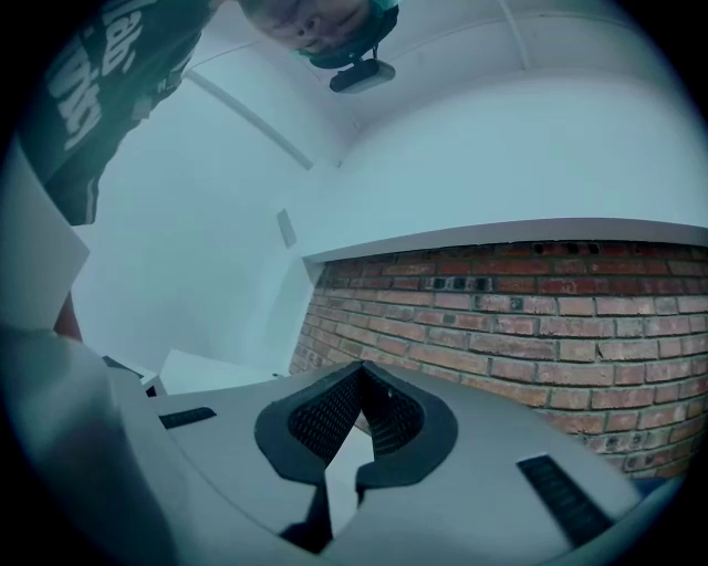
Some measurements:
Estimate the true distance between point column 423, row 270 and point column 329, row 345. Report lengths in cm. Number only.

52.5

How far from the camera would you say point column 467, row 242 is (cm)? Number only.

45.1

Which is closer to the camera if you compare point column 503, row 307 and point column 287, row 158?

point column 503, row 307

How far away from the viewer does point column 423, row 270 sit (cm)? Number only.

58.5

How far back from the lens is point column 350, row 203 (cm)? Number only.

86.8

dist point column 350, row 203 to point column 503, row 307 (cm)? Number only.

83.1

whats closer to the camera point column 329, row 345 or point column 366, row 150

point column 329, row 345

